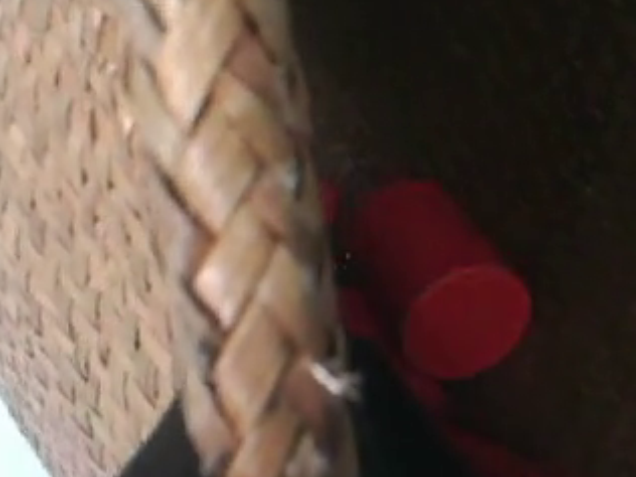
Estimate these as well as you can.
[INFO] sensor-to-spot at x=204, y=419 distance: 79 mm
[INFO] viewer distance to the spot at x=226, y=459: 79 mm
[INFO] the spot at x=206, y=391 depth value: 78 mm
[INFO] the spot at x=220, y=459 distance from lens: 79 mm
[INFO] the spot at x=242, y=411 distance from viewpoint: 78 mm
